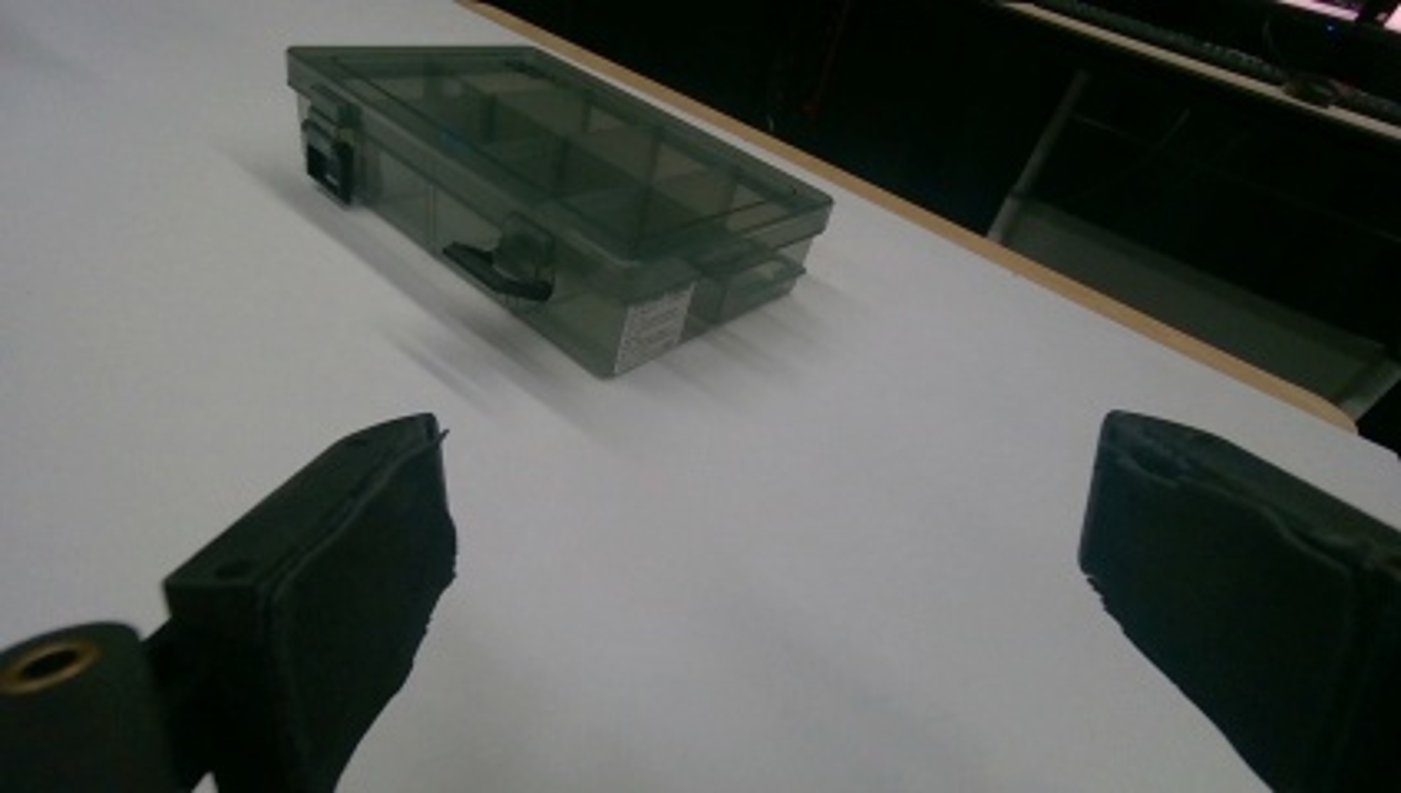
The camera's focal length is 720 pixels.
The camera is 5.8 inches above the table.
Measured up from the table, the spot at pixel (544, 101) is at 1.6 inches.
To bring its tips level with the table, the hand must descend 3.1 inches.
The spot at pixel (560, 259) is 1.5 inches above the table.
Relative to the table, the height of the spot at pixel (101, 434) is 0.0 inches.
